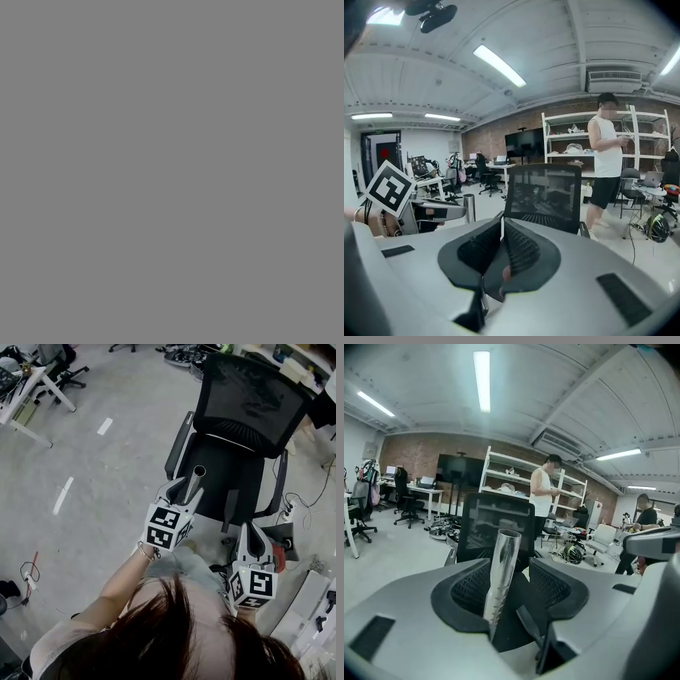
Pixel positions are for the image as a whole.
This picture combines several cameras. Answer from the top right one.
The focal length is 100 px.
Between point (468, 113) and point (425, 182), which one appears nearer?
point (425, 182)

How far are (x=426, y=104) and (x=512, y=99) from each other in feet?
9.396

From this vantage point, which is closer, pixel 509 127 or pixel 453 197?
pixel 453 197

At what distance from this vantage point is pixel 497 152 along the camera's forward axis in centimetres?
403.0

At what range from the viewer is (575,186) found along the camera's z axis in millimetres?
560

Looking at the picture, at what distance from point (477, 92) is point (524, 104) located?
5.163 feet

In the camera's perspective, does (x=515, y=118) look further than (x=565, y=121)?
Yes

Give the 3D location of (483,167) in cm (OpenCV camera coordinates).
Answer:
(-85.0, -3.1, 295.8)

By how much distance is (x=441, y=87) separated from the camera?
180.5 centimetres

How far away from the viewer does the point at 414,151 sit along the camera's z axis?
136.28 inches

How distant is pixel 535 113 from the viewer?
3042 millimetres

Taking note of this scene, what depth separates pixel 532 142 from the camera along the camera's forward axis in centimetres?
278.7

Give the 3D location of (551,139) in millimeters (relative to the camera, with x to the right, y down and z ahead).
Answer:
(1145, -798, 2743)

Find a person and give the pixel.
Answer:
[608, 151]

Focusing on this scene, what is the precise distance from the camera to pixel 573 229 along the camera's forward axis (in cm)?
48.8

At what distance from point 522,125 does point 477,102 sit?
176.7cm

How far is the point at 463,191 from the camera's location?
318.3cm

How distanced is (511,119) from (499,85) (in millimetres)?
1372
